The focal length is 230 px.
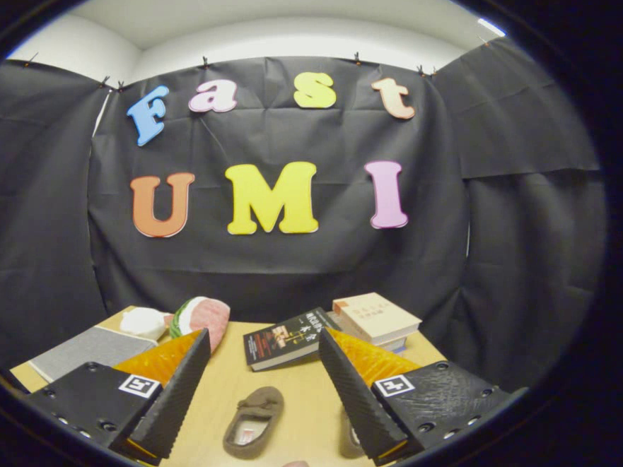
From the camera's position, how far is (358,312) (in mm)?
612

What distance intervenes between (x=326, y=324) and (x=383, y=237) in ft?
1.610

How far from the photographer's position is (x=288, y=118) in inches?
33.18

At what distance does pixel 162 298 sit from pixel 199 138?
0.834m

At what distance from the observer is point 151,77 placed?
0.733 metres

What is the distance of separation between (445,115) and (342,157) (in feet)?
2.430

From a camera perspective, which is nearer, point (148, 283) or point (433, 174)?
point (148, 283)

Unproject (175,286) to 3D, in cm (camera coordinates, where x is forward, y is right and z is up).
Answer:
(81.6, -56.7, -26.6)

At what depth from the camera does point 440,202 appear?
92.0cm

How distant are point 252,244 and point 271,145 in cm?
45.9

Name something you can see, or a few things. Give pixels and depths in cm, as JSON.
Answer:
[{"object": "wooden table", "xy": [286, 388], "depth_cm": 41.0}, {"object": "dark book", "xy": [283, 338], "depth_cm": 55.3}]

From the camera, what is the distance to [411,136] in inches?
35.07

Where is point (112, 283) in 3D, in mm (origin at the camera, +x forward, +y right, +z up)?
(769, -958, -300)

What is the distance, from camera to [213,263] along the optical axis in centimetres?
83.6

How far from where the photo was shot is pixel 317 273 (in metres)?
0.871

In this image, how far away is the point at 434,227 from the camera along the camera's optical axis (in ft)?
3.023
